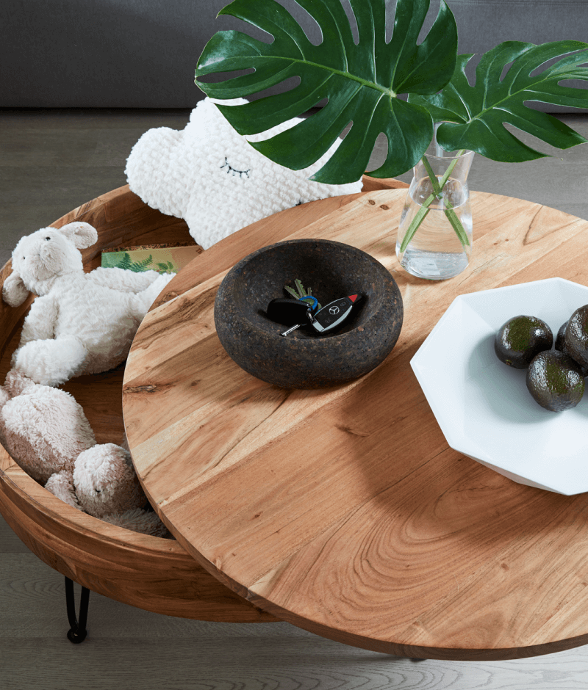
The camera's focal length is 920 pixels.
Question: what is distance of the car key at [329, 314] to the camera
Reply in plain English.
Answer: Relative to the camera, the car key at [329, 314] sits at a depth of 119.2 centimetres.

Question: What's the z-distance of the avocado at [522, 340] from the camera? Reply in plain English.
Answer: The avocado at [522, 340] sits 112.5 centimetres from the camera.

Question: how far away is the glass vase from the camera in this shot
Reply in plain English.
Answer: Relative to the camera, the glass vase sits at a depth of 125.3 centimetres.

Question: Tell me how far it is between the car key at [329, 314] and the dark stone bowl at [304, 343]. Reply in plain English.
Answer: The direct distance between the car key at [329, 314] and the dark stone bowl at [304, 343] works out to 9.5 centimetres.

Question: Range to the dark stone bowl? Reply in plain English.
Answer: The camera sees the dark stone bowl at a depth of 111.1 centimetres.

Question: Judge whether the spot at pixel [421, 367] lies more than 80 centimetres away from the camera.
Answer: Yes

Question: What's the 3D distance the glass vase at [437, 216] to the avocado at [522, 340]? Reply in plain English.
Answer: Straight-line distance, the glass vase at [437, 216] to the avocado at [522, 340]: 22.9 centimetres.

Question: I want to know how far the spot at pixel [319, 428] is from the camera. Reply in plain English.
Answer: The camera sees the spot at pixel [319, 428] at a depth of 112.5 centimetres.

